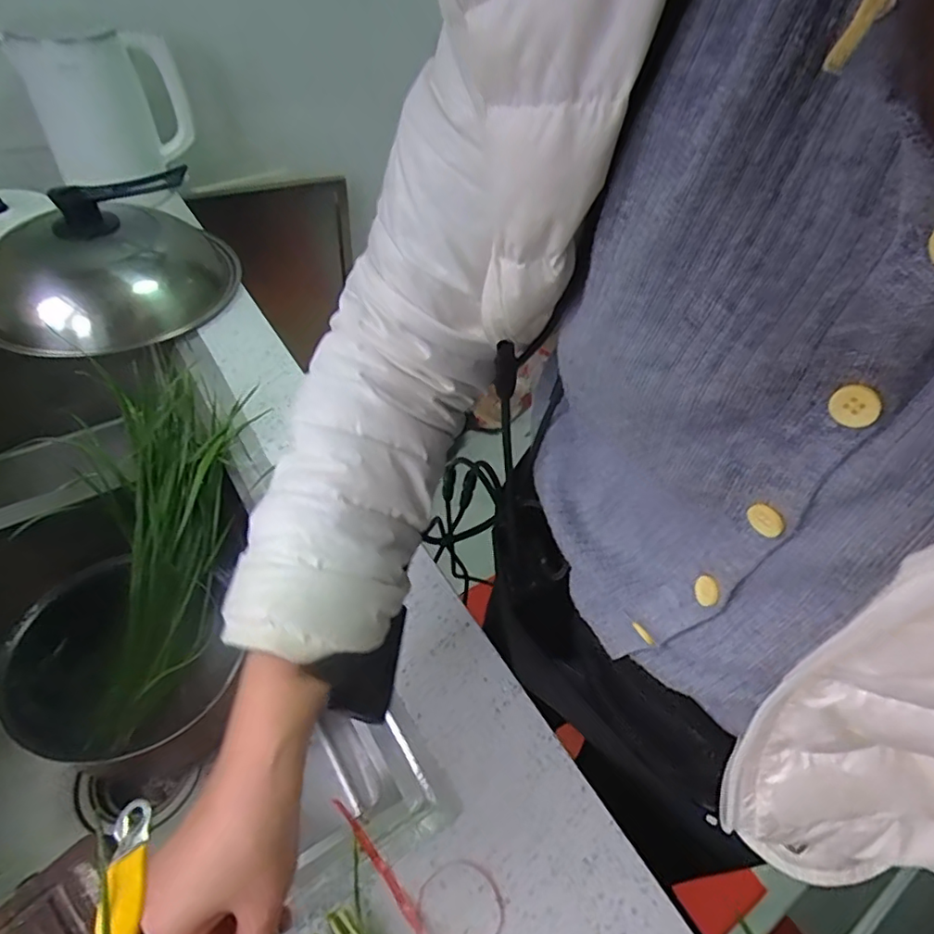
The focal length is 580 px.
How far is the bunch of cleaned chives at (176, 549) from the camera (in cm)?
57.8
